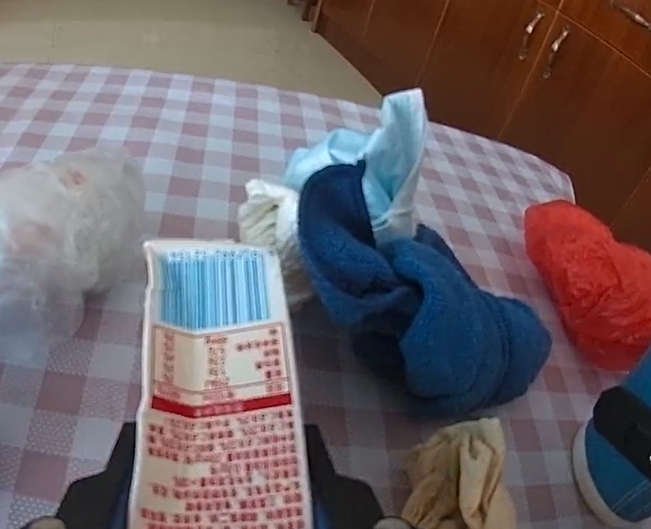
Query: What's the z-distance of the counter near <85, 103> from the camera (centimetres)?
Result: 26.2 cm
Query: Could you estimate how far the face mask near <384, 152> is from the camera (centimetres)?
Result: 16.8 cm
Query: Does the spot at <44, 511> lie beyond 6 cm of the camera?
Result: yes
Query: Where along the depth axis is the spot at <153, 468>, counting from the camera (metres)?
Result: 0.085 m
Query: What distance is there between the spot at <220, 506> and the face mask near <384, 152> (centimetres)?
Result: 12.6 cm
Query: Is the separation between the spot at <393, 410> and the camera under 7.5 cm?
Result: no
